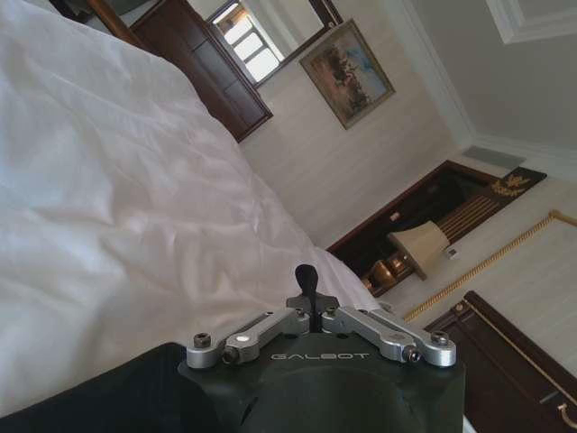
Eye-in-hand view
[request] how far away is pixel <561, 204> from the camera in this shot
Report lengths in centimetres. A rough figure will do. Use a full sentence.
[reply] Seen from the camera, pixel <561, 204> lies at a depth of 246 centimetres.
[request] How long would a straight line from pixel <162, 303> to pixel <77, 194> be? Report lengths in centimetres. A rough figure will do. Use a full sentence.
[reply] Pixel <77, 194> lies at a distance from pixel <162, 303> of about 11 centimetres.
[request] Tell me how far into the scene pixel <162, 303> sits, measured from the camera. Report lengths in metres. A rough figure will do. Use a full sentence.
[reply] Measured from the camera, pixel <162, 303> is 0.29 metres away.
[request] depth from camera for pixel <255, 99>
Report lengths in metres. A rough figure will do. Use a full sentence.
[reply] Seen from the camera, pixel <255, 99> lies at a depth of 2.94 metres.
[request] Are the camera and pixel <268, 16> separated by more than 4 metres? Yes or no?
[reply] no
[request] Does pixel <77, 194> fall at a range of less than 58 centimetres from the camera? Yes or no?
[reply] yes
